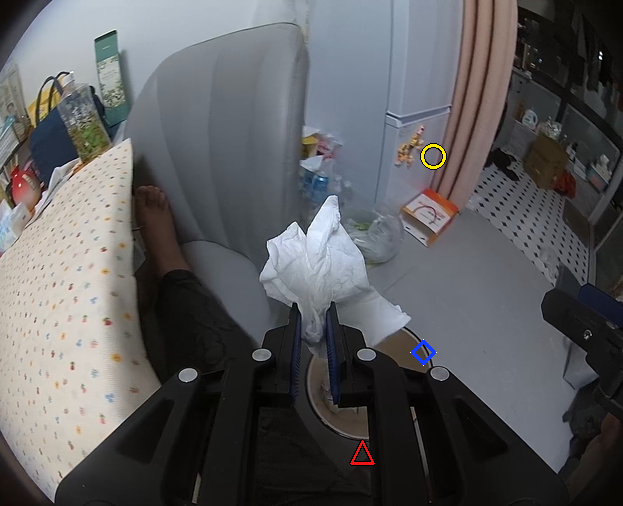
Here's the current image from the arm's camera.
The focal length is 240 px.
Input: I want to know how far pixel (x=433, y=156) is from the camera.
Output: roughly 38.2 inches
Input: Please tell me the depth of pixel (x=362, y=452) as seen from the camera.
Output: roughly 22.2 inches
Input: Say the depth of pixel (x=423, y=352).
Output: roughly 15.6 inches
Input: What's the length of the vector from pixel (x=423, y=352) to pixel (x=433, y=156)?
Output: roughly 36.7 inches
